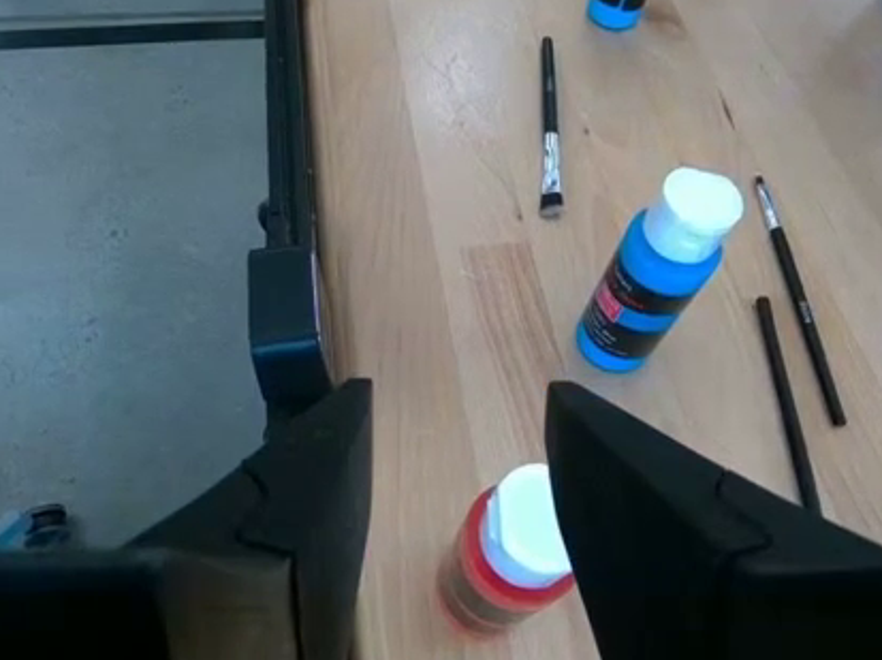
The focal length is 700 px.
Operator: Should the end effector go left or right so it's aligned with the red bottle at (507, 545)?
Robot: right
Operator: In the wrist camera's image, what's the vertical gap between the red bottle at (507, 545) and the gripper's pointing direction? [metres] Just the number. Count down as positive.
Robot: 0.058
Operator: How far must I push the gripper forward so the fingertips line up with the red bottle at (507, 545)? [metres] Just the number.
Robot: 0.036
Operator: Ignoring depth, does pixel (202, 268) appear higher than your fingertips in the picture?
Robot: yes
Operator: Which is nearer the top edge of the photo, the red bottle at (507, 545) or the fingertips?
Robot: the fingertips
